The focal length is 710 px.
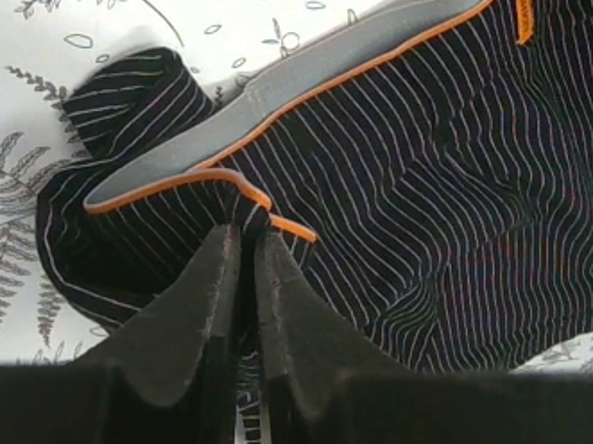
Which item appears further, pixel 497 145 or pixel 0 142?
pixel 497 145

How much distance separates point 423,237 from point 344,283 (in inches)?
1.57

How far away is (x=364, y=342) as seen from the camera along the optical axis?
0.090m

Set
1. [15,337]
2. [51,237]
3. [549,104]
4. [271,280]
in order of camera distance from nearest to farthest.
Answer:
1. [271,280]
2. [51,237]
3. [15,337]
4. [549,104]

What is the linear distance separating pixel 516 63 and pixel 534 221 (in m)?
0.078

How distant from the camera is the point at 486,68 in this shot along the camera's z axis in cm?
27.1

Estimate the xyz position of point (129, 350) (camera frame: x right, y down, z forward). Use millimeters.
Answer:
(-20, 15, 84)

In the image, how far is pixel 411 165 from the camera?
0.906 ft

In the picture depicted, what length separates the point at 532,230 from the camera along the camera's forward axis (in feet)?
1.063

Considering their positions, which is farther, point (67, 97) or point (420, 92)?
point (420, 92)

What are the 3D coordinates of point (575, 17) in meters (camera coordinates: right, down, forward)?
(0.113, -0.083, 0.285)

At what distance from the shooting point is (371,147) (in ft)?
0.861

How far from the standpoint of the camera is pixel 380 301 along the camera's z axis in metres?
0.294

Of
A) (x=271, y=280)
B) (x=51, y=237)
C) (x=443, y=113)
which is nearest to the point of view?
(x=271, y=280)

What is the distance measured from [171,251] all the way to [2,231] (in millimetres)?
63

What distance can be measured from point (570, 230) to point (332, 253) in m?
0.132

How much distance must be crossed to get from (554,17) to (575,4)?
1.3 cm

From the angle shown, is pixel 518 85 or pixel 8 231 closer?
pixel 8 231

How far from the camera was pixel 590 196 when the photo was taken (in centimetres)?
33.3

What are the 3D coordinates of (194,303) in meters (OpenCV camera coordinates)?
(-0.015, 0.012, 0.102)

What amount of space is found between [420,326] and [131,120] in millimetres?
166

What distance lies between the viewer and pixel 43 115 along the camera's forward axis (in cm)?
21.3

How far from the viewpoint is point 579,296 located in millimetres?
370
